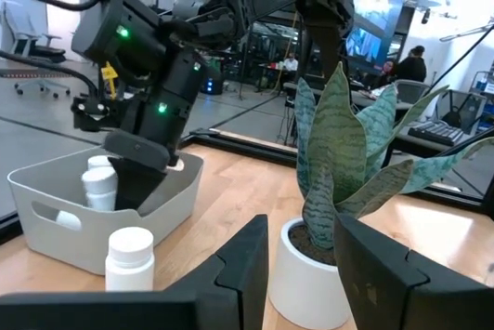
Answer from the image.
Q1. Find the true width of the white cap at (131, 240).
A1. 1.3 in.

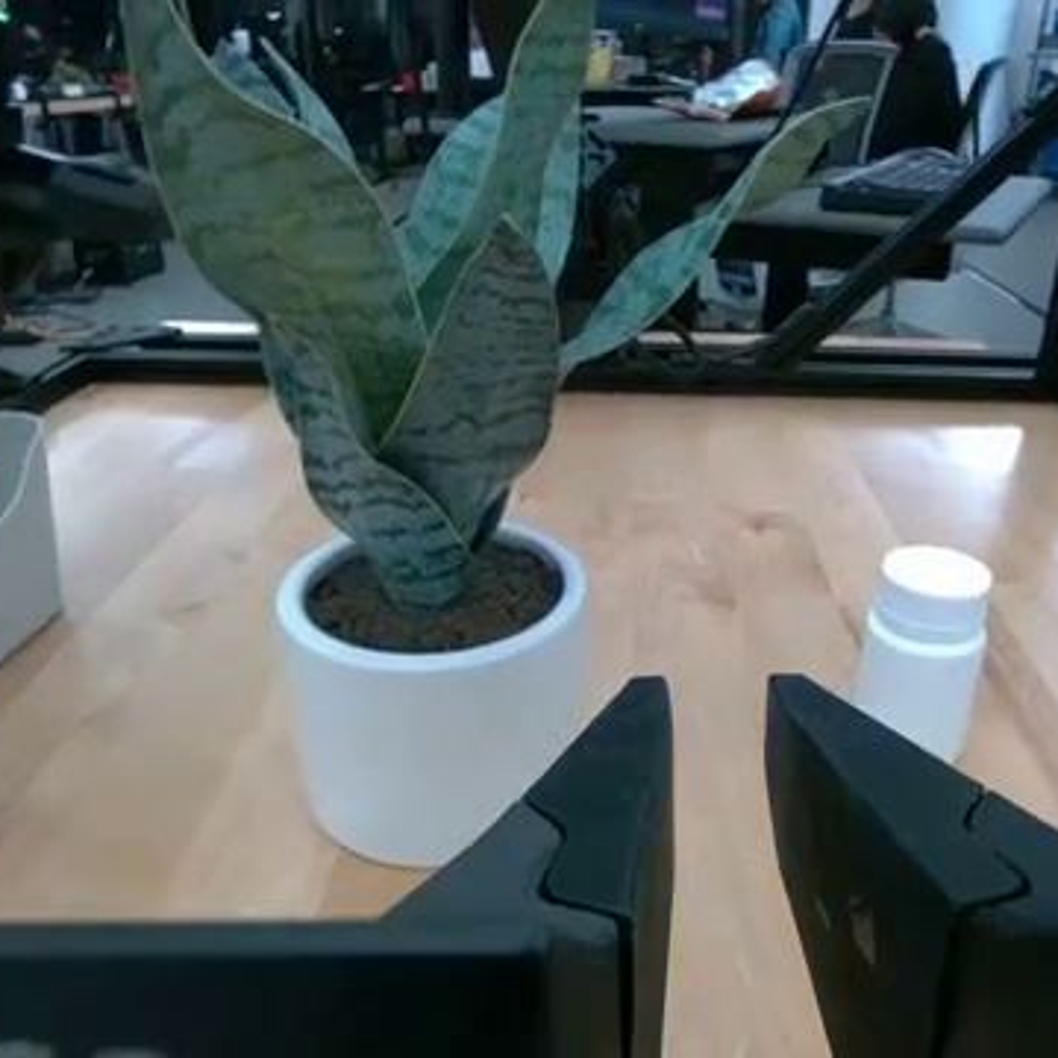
Q2. Find the true width of the round cap at (938, 583).
A2. 1.3 in.

